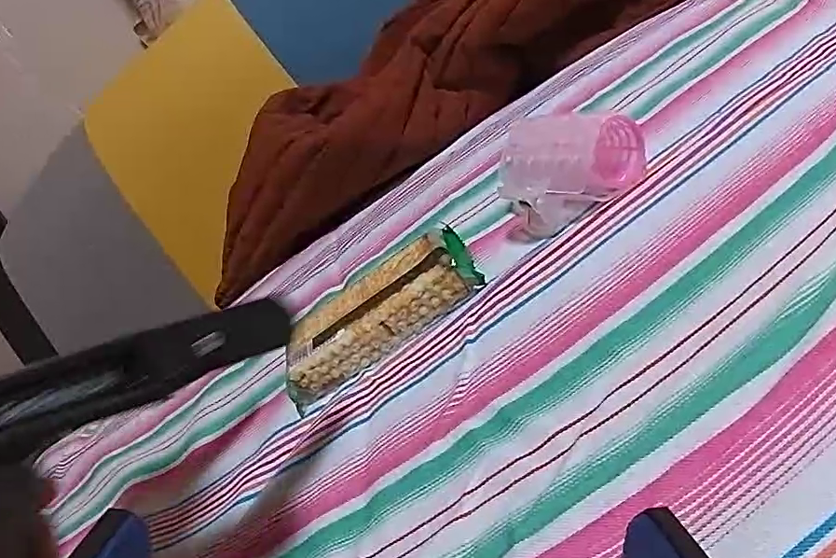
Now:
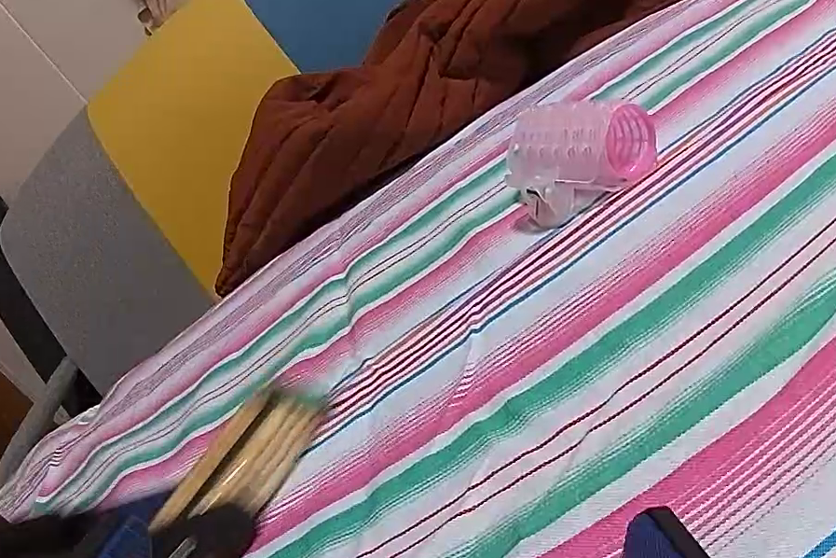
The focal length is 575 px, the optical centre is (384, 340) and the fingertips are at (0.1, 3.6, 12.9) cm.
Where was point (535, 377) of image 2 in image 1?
[527, 385]
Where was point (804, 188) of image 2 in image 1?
[791, 193]
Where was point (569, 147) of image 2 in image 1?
[560, 159]
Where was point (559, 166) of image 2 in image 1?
[550, 177]
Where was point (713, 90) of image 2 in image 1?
[701, 98]
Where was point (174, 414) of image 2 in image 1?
[177, 426]
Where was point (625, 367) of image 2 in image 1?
[615, 373]
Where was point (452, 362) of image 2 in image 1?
[447, 372]
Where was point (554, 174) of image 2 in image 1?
[545, 185]
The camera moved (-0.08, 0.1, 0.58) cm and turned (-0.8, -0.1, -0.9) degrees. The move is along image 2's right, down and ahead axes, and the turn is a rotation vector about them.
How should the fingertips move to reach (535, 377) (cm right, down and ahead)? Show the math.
Same point in image 1: (527, 385)
Lens distortion: small
Corrected for the turn = (527, 385) rotated by (0.8, 0.1, 0.9) degrees = (527, 379)
Disparity in x = 527 - 535 = -8 px, too small to triangulate
Estimated depth: about 17.6 cm
Right of the camera = (x - centre x) * depth / focal length = (535 - 384) * 17.6 / 575 = 4.6 cm
Down from the camera = (y - centre y) * depth / focal length = (377 - 340) * 17.6 / 575 = 1.1 cm
From the fingertips = (right, down, depth) - fingertips = (4.6, 1.1, 17.6) - (0.1, 3.6, 12.9) = (4.5, -2.5, 4.7) cm
Between the fingers? no
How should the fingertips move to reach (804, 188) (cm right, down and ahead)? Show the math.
Same point in image 1: (791, 193)
Lens distortion: too large to triangulate
Estimated depth: about 14.9 cm
Right of the camera: about 14.1 cm
Down from the camera: about -5.1 cm
From the fingertips = (right, down, depth) - fingertips = (14.1, -5.1, 14.9) - (0.1, 3.6, 12.9) = (14.0, -8.7, 2.0) cm
Between the fingers? no
